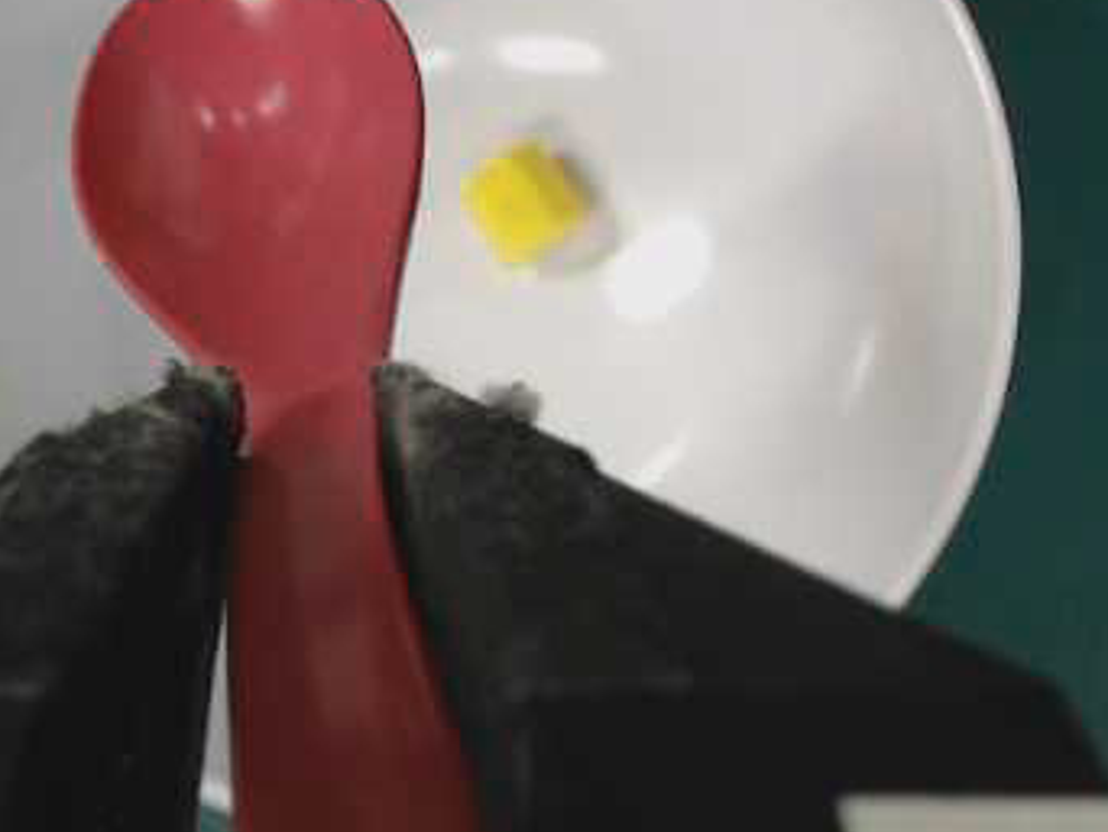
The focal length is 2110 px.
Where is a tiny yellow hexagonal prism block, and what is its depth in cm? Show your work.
Location: (526, 202)
Opposite edges: (494, 155), (555, 247)
Apparent size = √((555 - 494)² + (247 - 155)²) = 110 px
True size ≈ 1.7 cm
Distance from the camera = focal length · true size / apparent size = 2110 · 1.7 / 110 = 32.6 cm
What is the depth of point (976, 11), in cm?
32.5
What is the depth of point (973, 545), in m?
0.314
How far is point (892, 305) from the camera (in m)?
0.278
